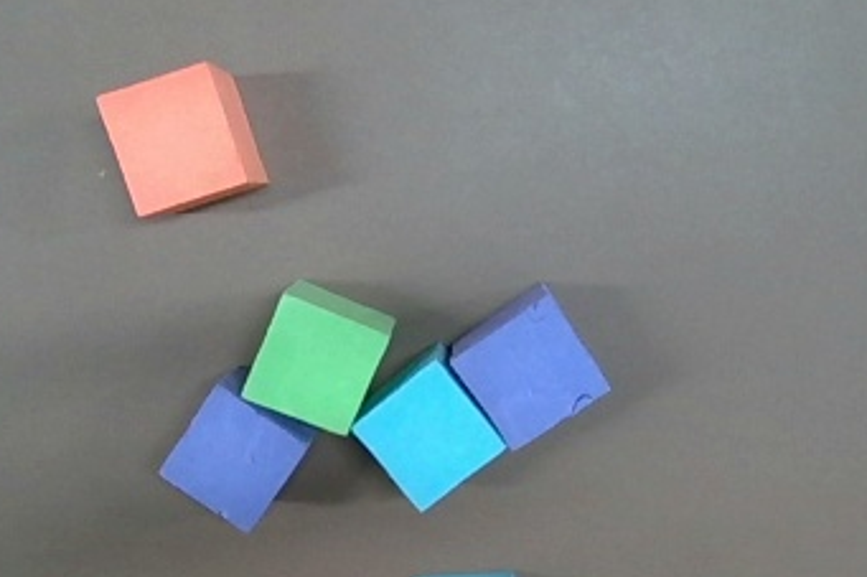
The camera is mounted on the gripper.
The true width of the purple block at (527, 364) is 60 millimetres.
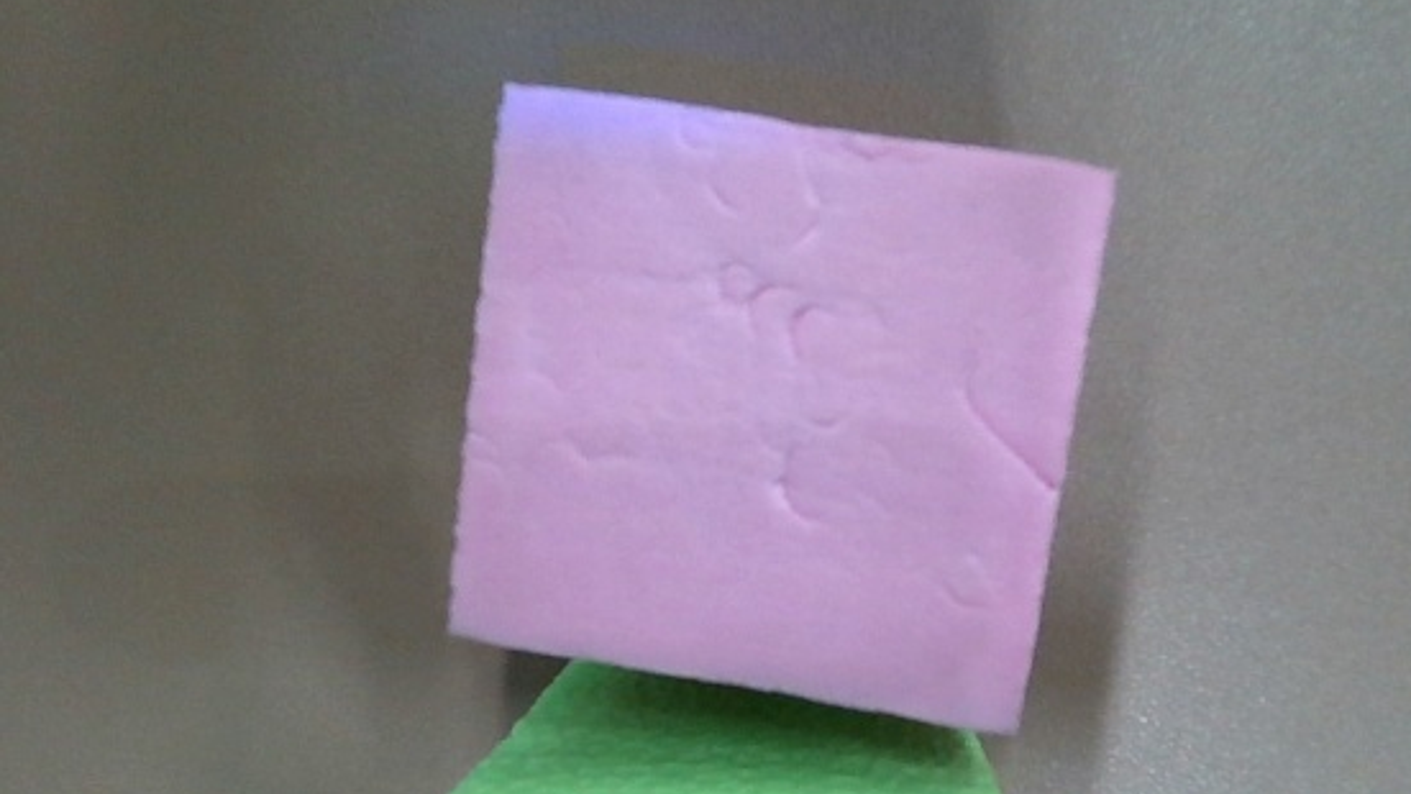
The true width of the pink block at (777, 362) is 62 millimetres.
